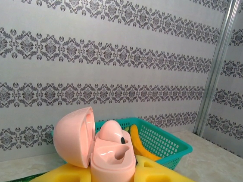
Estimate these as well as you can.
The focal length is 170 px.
gripper aperture needed for the seated earbud seen at (111, 129)? Tell me briefly.
The estimated width of the seated earbud seen at (111, 129) is 12 mm.

